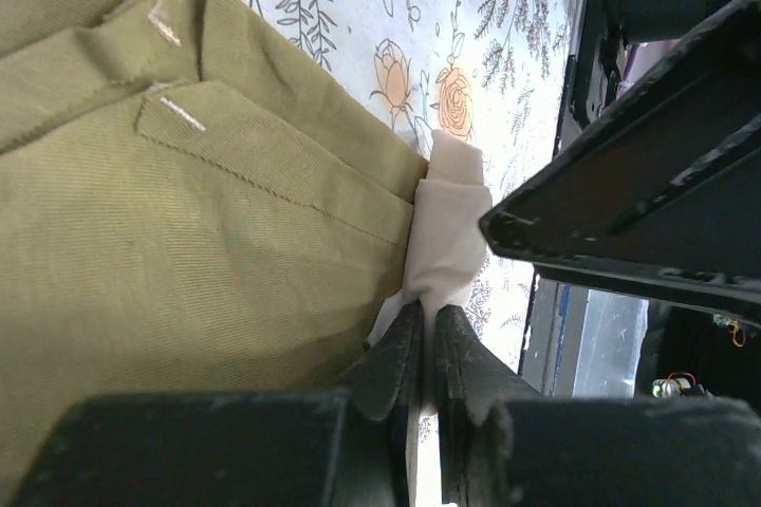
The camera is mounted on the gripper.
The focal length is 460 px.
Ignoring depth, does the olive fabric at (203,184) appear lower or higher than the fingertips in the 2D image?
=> Higher.
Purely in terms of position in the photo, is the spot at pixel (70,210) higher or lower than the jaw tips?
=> Higher.
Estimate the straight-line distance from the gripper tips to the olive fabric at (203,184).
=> About 8.4 centimeters.
